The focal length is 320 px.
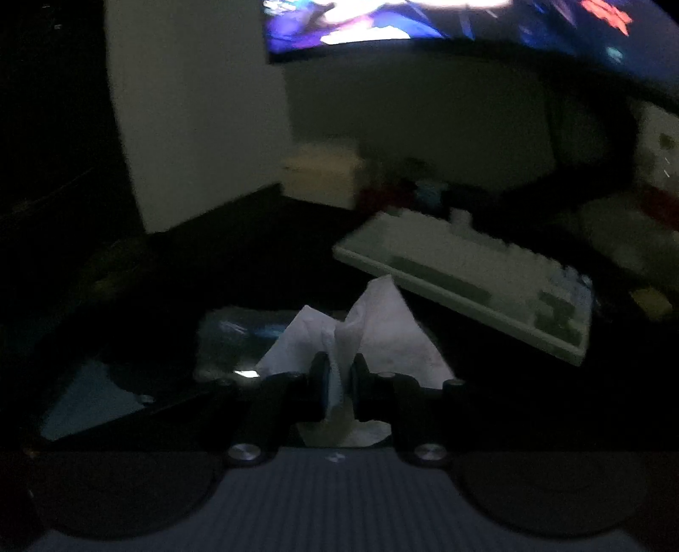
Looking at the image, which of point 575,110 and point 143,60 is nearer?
point 575,110

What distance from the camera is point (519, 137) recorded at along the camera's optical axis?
1.333 ft

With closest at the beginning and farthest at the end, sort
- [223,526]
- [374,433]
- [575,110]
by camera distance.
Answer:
[223,526]
[374,433]
[575,110]

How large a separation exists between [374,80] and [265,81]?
0.993 ft

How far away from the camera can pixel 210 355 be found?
0.876 feet

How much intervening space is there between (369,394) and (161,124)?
1.134 meters

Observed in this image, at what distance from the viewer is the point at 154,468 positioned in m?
0.046

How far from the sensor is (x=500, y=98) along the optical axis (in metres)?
0.391

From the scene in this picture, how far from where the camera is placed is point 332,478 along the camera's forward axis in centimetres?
4.9

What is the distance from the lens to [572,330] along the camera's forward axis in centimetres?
24.6

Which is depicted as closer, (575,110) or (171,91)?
(575,110)

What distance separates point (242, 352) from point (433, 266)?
0.705 feet

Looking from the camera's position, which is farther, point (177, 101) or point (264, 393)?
point (177, 101)

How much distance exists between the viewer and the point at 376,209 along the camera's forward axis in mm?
485

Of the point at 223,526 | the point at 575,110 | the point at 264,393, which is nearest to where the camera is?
the point at 223,526

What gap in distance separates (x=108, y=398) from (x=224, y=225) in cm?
32.5

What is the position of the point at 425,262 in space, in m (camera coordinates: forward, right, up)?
(0.341, 0.096, 0.029)

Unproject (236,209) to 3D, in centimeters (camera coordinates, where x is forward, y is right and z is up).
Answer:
(52.1, -17.6, 13.7)

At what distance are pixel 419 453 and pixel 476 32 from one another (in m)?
0.300

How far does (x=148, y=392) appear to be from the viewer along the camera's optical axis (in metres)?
0.229

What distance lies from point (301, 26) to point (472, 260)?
1.103 ft

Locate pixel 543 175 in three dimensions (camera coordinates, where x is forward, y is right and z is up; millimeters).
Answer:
(411, 331, 183)

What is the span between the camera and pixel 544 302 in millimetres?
276
